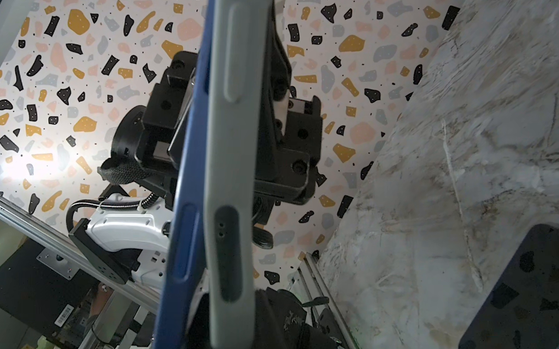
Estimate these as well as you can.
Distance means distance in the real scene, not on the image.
[INFO] distance from pixel x=67, y=31 to pixel x=276, y=178: 84.6 cm.
[INFO] which farther pixel x=171, y=299 or pixel x=67, y=31: Pixel x=67, y=31.
[INFO] pixel x=544, y=40 distance from lens: 45.6 cm.
[INFO] est. distance pixel x=544, y=40 to pixel x=10, y=73: 109.1 cm.
[INFO] camera range to pixel x=276, y=178: 15.3 cm.
[INFO] estimated 3D distance, pixel x=323, y=175 to pixel x=171, y=299: 73.8 cm.
[INFO] sensor-to-pixel x=319, y=67 distance: 76.5 cm.
[INFO] pixel x=10, y=73 depth from viewpoint: 68.6 cm.
